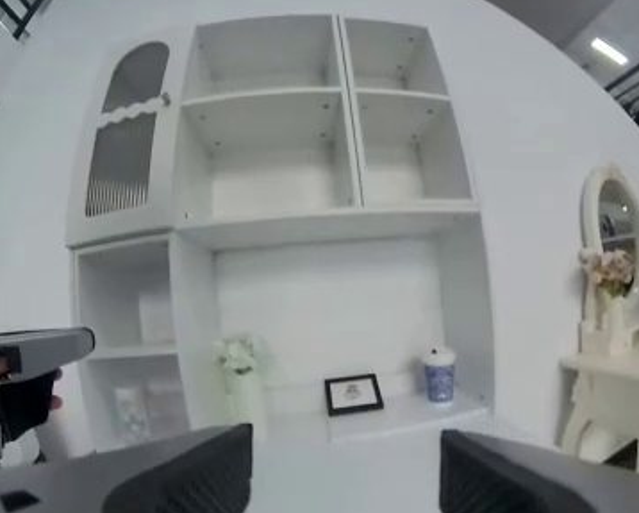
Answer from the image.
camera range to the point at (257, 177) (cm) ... 82.1
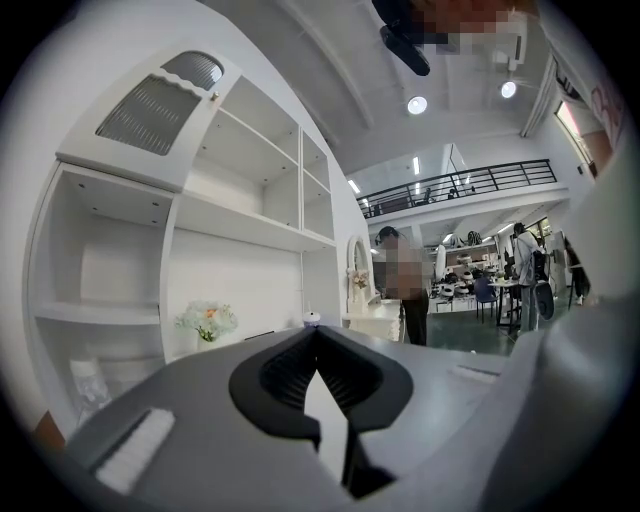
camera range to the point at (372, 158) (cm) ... 484.1
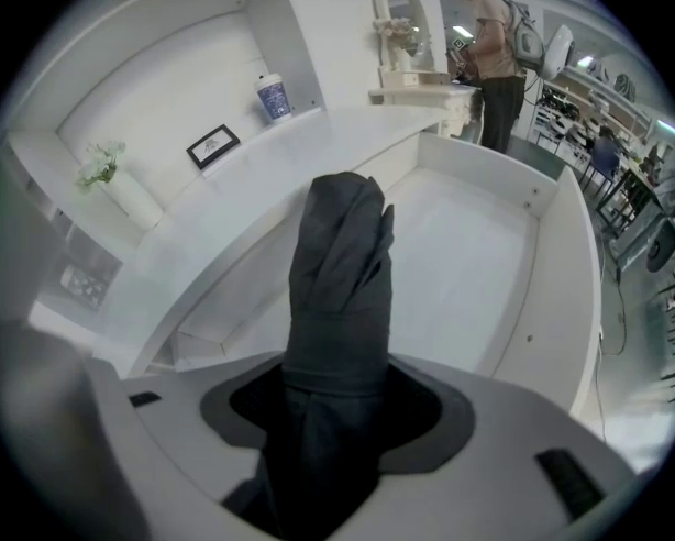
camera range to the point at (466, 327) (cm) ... 16.0
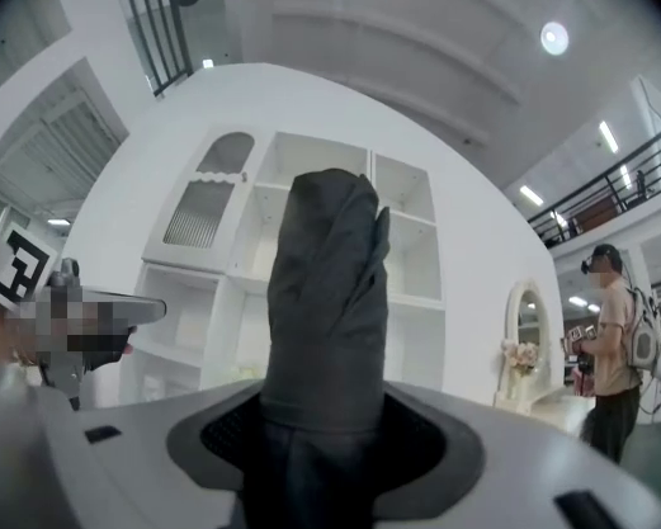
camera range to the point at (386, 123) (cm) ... 132.9
